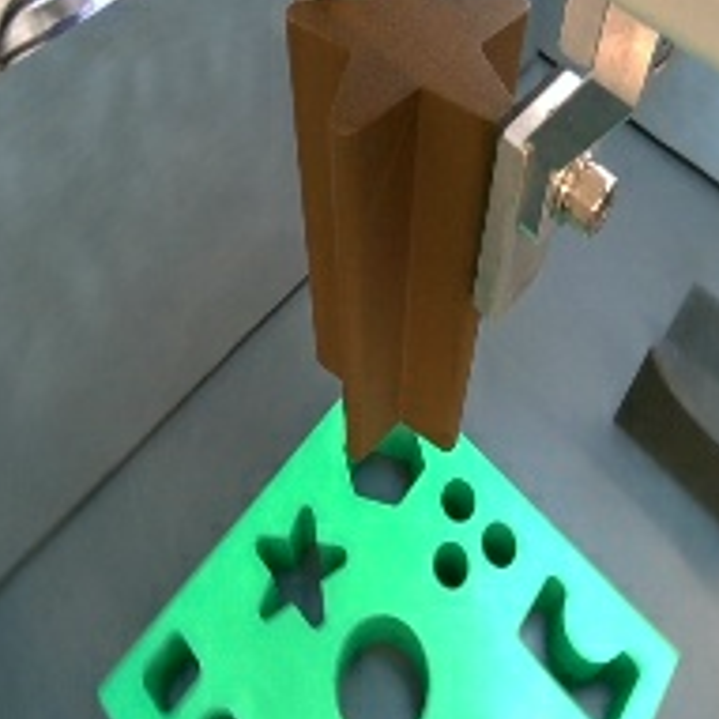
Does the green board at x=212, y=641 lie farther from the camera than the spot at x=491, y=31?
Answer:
Yes.
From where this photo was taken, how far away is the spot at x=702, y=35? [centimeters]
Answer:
6.2 cm.
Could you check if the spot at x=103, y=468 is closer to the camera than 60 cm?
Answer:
Yes.
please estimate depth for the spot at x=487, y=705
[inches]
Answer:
12.6 in.
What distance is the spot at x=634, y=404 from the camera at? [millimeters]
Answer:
418 mm.
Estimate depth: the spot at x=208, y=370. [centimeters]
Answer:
46.1 cm.
